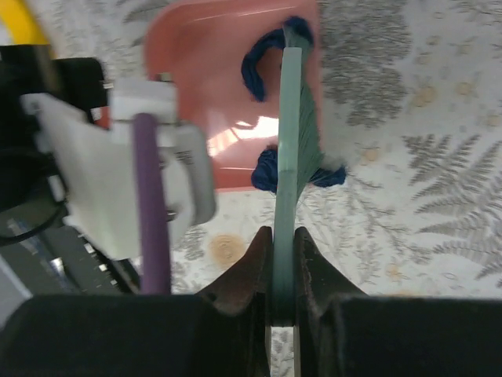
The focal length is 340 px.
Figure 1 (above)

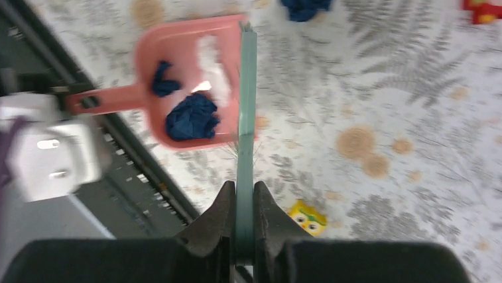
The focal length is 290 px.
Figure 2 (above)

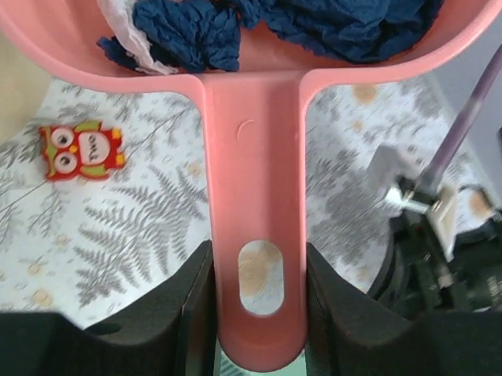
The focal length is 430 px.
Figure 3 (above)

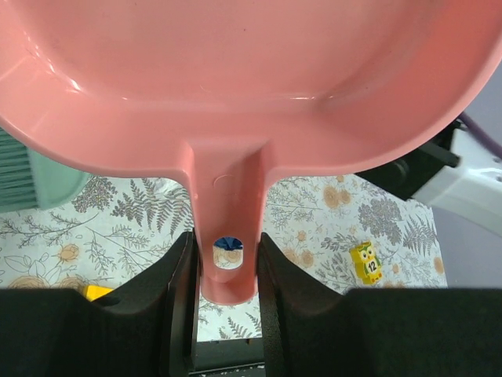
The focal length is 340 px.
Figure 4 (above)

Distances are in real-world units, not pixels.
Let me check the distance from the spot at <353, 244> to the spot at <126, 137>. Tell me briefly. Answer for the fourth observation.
Somewhere around 23.5 in.

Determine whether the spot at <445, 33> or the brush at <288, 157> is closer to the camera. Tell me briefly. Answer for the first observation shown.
Looks like the brush at <288, 157>.

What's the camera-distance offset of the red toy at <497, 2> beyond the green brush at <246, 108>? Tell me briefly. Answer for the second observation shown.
Approximately 5.8 in.

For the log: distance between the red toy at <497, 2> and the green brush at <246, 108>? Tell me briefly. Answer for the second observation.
11.7 in

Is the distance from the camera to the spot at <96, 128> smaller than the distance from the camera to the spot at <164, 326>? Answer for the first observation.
nope

